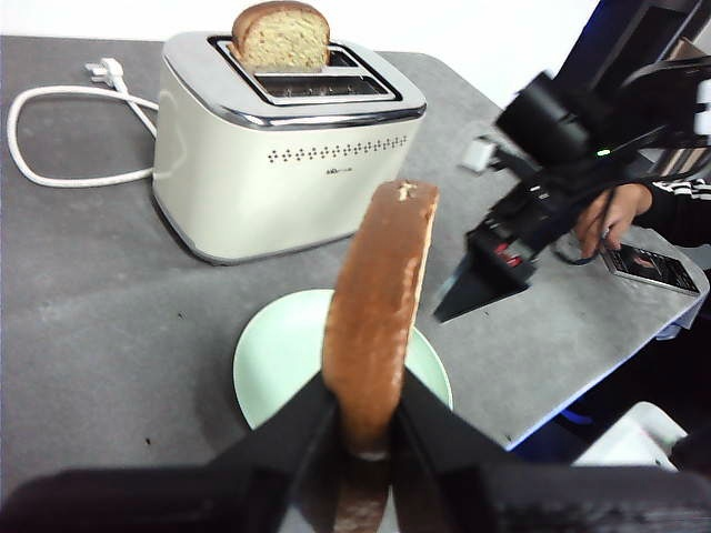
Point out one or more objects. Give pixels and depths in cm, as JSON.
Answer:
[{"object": "plate", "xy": [277, 356], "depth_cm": 46.2}, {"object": "bread", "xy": [379, 311], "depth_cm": 9.6}]

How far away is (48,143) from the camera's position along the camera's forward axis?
1.853 feet

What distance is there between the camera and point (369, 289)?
9.8 centimetres

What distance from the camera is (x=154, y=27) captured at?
816mm

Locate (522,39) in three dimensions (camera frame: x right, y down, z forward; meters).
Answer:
(0.458, -0.656, 1.461)

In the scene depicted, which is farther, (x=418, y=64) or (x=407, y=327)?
(x=418, y=64)

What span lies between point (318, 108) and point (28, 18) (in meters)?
0.54

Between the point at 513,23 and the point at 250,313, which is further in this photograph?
the point at 513,23

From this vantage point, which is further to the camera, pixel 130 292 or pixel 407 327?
pixel 130 292

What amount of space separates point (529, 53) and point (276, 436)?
1.68m

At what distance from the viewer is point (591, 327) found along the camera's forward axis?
0.66 metres

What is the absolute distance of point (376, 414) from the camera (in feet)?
0.33

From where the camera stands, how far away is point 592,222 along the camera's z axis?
2.496 ft

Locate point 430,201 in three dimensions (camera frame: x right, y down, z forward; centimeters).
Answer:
(1.6, -1.6, 12.1)

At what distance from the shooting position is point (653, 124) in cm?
37.8

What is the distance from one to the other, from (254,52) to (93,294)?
26.1cm

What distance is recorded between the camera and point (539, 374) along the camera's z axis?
56.3 centimetres

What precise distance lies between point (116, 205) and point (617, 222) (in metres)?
0.67
